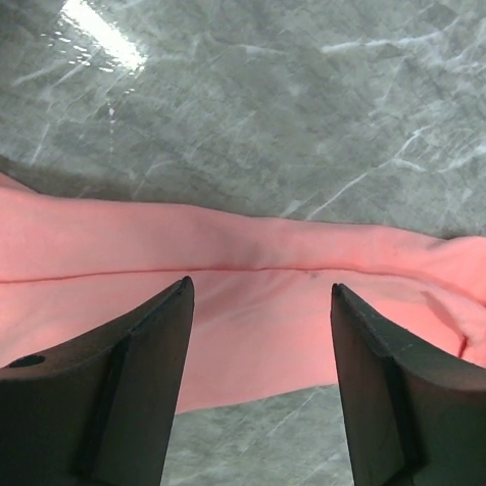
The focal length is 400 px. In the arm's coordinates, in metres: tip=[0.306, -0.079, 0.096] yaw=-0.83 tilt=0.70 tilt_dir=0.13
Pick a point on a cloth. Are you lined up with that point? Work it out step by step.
Cloth: pixel (259, 313)
Where the gripper would land, going straight down: (202, 232)
Error right in the image ≈ 0.031 m
Error up in the image ≈ -0.055 m
Image right, in the arm's axes = (cos(yaw), sin(yaw)) = (cos(-0.83), sin(-0.83)) = (0.675, -0.738)
Image up, in the arm's axes = (-sin(yaw), cos(yaw)) = (0.738, 0.675)
Move = error right × image right + error up × image up = 0.031 × (0.675, -0.738) + (-0.055) × (0.738, 0.675) = (-0.020, -0.060) m
Goal = tip + move = (0.306, -0.079) + (-0.020, -0.060) = (0.286, -0.139) m
Distance to move = √((-0.020)² + (-0.060)²) = 0.063 m
Lined up (within 0.02 m)? 0.063 ≥ 0.02, so no
